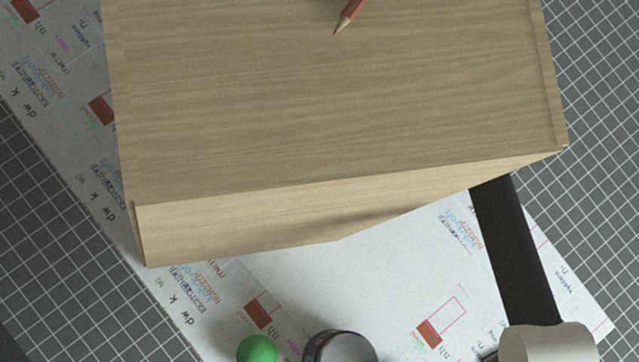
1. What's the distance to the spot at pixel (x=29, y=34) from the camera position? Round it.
109 cm.
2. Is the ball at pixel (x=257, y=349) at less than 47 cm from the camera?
No.
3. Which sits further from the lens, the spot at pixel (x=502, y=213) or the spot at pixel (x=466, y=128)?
The spot at pixel (x=502, y=213).
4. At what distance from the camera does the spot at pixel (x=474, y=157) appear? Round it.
49 cm.
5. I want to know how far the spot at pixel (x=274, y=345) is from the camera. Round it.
105 cm.
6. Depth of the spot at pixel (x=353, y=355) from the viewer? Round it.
100 cm.
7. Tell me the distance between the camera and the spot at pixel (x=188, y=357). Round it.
169 cm.
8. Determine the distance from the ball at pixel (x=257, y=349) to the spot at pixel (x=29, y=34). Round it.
54 cm.
